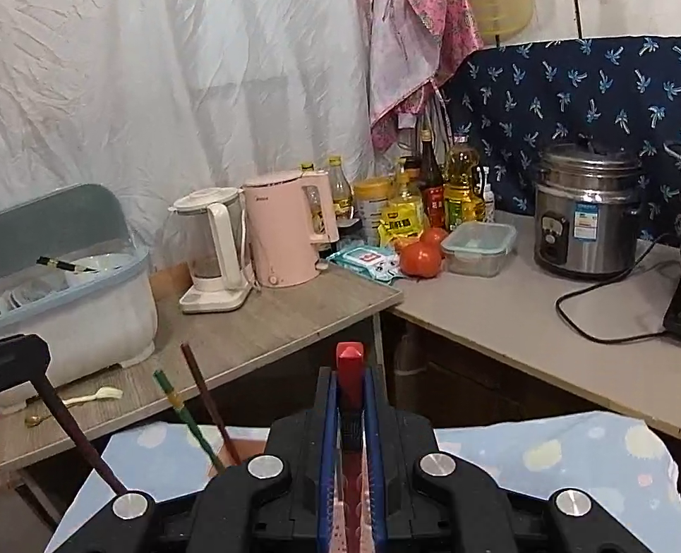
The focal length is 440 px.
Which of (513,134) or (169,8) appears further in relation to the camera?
(513,134)

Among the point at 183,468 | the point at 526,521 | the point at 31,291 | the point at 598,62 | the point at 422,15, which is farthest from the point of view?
the point at 422,15

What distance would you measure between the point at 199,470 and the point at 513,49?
48.13 inches

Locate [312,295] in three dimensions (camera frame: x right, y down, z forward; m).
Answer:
(-0.056, 0.039, 0.889)

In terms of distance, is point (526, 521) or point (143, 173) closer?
point (526, 521)

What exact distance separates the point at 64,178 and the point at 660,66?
1.340m

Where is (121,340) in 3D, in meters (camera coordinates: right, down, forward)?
(-0.368, 0.107, 0.665)

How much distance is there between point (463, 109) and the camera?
1281 millimetres

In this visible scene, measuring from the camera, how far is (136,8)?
72.4 centimetres

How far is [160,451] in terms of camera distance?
1.818 feet

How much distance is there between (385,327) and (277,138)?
0.542 meters

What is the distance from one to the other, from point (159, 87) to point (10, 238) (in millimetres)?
438

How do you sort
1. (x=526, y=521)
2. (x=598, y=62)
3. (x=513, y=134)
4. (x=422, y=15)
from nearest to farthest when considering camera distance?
(x=526, y=521), (x=598, y=62), (x=422, y=15), (x=513, y=134)

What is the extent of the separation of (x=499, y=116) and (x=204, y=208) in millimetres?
892

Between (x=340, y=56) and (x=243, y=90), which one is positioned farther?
(x=340, y=56)

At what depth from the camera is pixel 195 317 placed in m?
0.856

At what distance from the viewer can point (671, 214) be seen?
0.864 m

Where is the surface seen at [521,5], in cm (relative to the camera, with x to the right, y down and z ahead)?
(53.3, -80.7, 103.6)

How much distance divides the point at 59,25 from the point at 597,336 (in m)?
1.176

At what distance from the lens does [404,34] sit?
1128mm

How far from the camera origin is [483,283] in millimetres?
892

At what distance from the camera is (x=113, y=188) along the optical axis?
2.755ft

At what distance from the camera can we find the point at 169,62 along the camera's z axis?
0.805 meters
